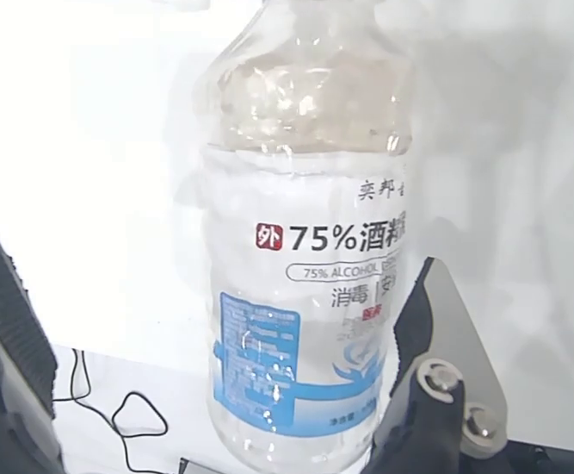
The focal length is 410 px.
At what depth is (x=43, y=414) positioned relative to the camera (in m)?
0.080

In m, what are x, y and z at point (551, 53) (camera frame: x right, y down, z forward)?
(0.082, -0.057, 0.140)

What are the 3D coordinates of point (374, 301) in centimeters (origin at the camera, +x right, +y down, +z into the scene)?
(2.3, 1.7, 11.3)

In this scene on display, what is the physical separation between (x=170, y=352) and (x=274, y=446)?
0.112 metres

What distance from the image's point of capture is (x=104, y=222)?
0.624 feet

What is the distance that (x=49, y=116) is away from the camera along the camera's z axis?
0.173 m

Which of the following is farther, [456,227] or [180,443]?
[180,443]

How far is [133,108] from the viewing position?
166mm

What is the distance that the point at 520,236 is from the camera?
163 mm

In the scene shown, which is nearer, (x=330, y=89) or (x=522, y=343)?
(x=330, y=89)

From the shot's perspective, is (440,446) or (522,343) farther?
(522,343)

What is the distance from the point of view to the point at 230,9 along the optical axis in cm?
14.7

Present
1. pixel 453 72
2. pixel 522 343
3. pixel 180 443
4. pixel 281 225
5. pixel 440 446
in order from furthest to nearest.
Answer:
pixel 180 443
pixel 522 343
pixel 453 72
pixel 281 225
pixel 440 446

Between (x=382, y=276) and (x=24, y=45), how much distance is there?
0.572 ft

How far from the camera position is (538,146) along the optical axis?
15.1 centimetres

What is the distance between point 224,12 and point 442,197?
0.343 feet

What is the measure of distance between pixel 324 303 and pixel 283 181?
3.3 cm

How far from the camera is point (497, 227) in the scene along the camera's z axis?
0.163 m

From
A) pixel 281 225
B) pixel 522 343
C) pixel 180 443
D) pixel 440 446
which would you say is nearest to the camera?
pixel 440 446

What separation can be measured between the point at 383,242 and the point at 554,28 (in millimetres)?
92

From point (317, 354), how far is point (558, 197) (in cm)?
10.6

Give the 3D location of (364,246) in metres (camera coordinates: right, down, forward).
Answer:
(0.018, 0.002, 0.104)

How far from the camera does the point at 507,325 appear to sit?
0.580 feet
